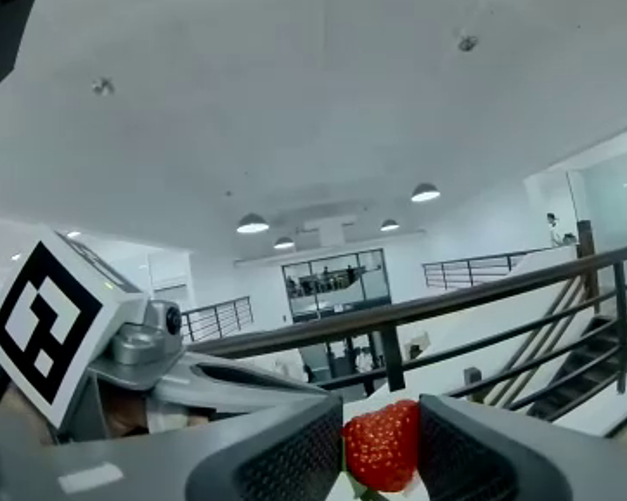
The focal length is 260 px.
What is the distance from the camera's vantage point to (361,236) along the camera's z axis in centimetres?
777.0

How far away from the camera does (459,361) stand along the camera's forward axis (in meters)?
2.203

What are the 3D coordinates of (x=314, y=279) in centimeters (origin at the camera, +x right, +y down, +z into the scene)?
(1.1, 89.7, 807.8)

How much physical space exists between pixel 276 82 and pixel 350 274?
5.893m

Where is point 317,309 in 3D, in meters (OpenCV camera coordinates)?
(0.096, 1.796, 7.969)

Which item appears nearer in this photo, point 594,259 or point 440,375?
point 594,259

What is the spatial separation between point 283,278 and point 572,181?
309.62 inches

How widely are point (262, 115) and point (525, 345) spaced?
4558mm

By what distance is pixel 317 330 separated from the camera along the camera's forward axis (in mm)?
866

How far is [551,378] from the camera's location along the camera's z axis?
2.094 metres

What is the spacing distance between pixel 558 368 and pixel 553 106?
3505 mm

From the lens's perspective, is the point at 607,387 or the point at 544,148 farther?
the point at 544,148

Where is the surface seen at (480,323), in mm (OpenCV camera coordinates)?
(1711, 759, 2269)

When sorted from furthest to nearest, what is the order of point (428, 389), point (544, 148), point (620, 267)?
point (544, 148), point (428, 389), point (620, 267)

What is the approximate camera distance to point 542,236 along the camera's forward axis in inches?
125.90

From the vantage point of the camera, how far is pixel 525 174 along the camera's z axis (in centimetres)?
308.9

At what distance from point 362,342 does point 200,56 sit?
855.0cm

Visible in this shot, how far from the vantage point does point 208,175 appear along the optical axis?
4843 mm

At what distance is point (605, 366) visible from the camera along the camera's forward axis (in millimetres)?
1430

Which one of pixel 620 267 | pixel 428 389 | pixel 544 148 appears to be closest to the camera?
pixel 620 267

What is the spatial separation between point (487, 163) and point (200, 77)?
4.642m

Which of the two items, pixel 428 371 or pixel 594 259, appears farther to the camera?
pixel 428 371

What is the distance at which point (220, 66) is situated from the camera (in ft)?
8.954
